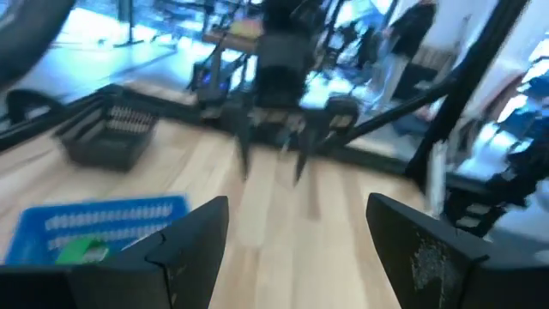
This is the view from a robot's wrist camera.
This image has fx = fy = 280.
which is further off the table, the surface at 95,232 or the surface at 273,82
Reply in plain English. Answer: The one that's higher is the surface at 273,82.
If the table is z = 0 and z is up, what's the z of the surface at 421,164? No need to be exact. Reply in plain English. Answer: Measured up from the table, the surface at 421,164 is at 4 cm.
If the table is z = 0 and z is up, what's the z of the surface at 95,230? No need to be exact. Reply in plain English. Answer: Relative to the table, the height of the surface at 95,230 is 3 cm.
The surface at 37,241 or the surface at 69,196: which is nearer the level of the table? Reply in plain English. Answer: The one that's lower is the surface at 69,196.
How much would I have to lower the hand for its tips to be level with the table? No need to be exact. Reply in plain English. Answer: To bring its tips level with the table, the hand must descend 22 cm.
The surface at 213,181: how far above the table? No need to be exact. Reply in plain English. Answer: The surface at 213,181 is 0 cm above the table.
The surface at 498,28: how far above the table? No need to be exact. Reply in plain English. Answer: Measured up from the table, the surface at 498,28 is at 32 cm.
